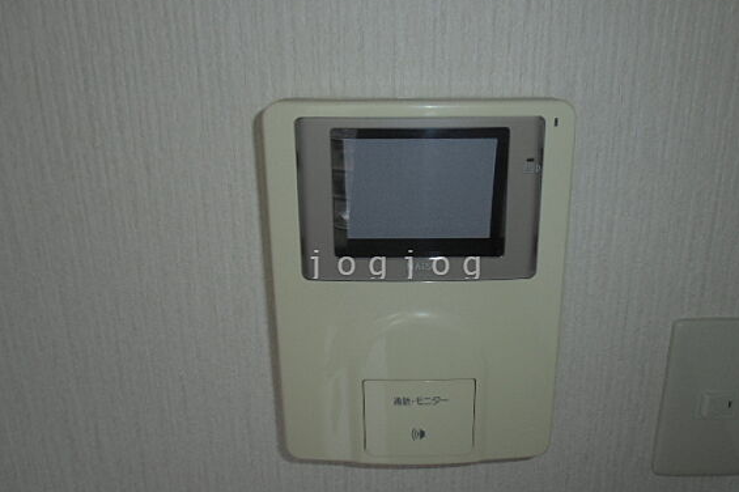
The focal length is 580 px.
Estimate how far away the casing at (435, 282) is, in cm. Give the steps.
Edges: (414, 99), (414, 466)
Real span ≈ 22.5 cm
Apparent span = 466 − 99 = 367 px
Depth = focal length × real span ÷ apparent span = 580 × 22.5 ÷ 367 = 35.6 cm
